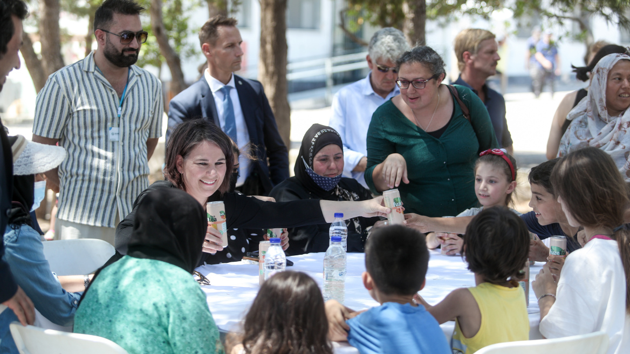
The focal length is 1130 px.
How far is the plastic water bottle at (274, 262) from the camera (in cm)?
510.2
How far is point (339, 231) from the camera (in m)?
6.148
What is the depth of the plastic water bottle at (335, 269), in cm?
511.3
